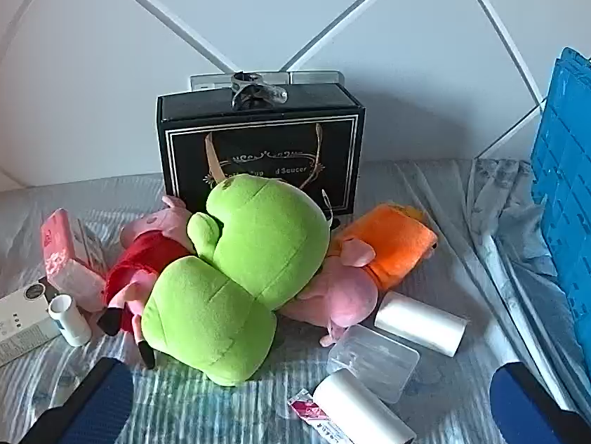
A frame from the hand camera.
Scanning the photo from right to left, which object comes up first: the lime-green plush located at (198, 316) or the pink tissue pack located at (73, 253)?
The lime-green plush.
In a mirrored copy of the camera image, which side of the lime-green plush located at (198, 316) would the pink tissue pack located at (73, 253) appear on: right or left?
Right.
